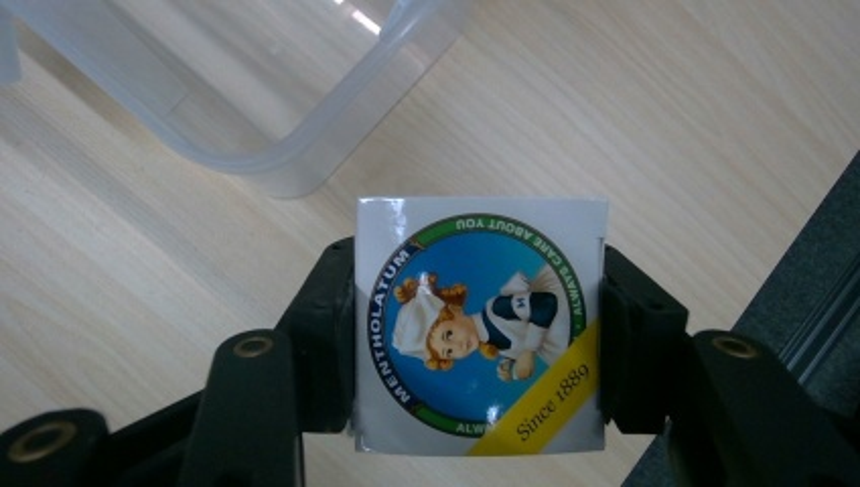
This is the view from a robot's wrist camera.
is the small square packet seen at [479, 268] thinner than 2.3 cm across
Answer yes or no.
no
